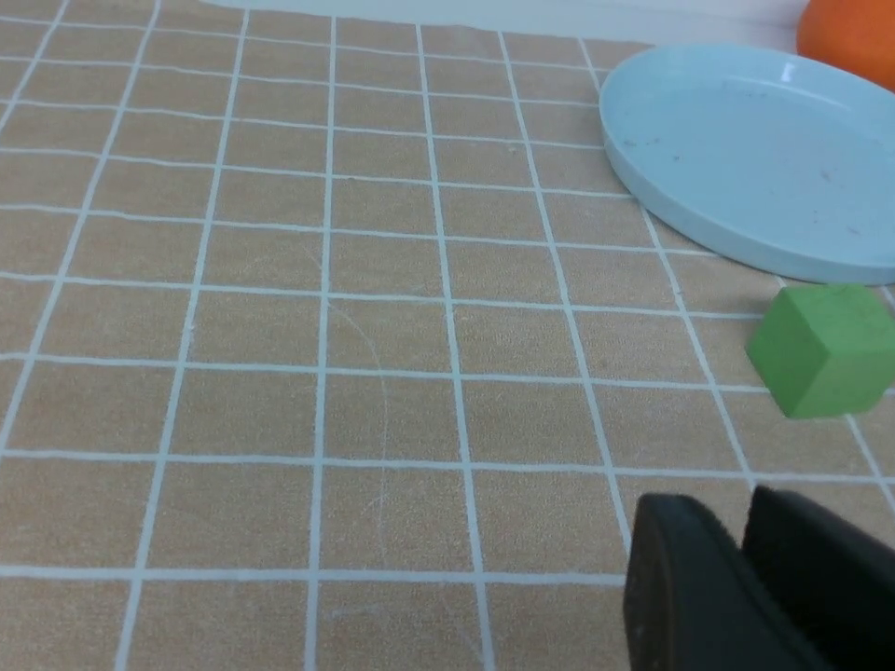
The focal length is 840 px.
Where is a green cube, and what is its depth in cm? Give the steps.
Location: (827, 350)
Edges: (781, 289), (870, 407)
Span in pixels = √((870 − 781)² + (407 − 289)²) = 148 px
Physical span ≈ 5.3 cm
Depth = focal length × physical span ÷ span in pixels = 840 × 5.3 ÷ 148 = 30.1 cm
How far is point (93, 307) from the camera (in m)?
0.291
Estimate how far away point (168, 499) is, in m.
0.242
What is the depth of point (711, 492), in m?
0.270
